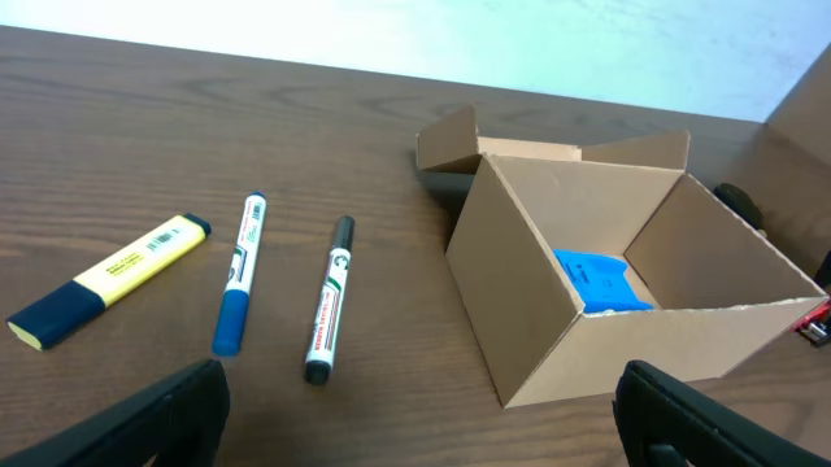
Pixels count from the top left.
If the gripper's shell got scuffed by the black cap near (344, 231), which side, left or right in the camera's view, would the scuff most likely be on?
Answer:
Left
If the gripper sweeps from the far left of the camera view to the far right, does it pass the black cap near (344, 231) before or after passing its current position?
Answer:
Before
